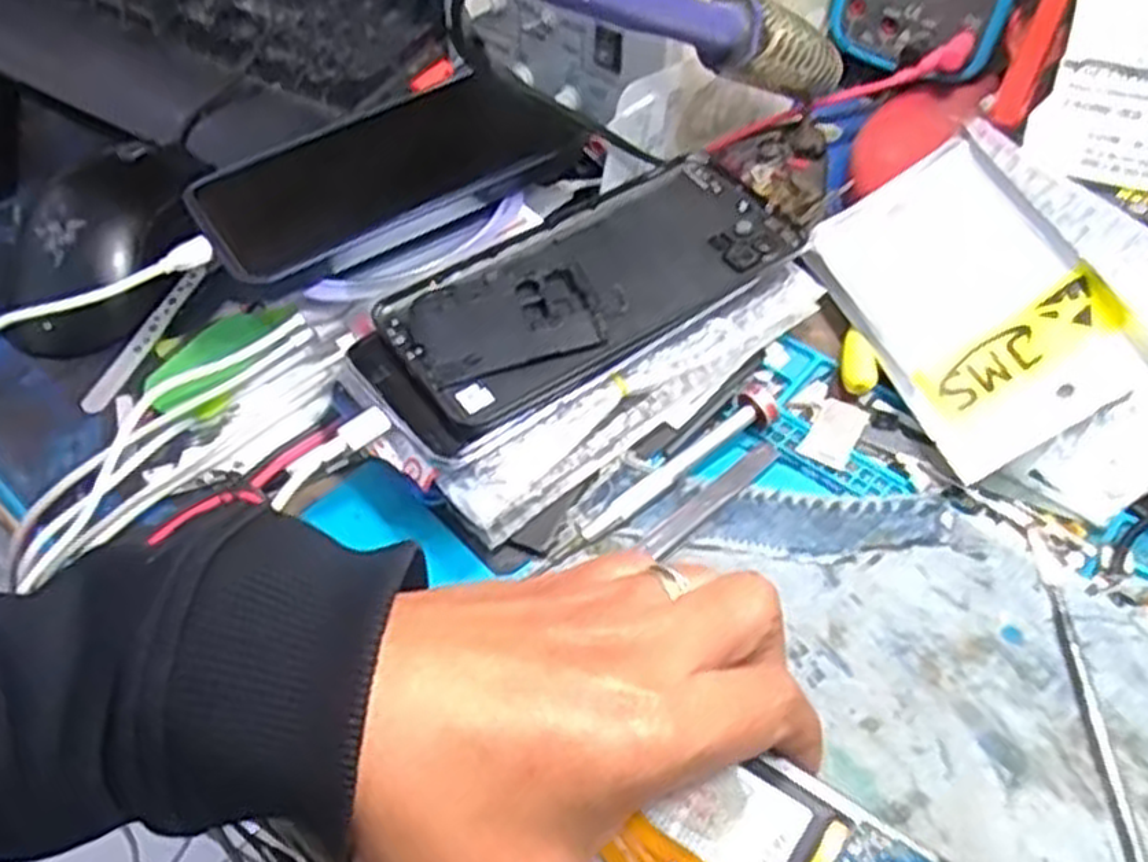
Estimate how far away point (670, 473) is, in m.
0.359
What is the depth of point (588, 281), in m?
0.378
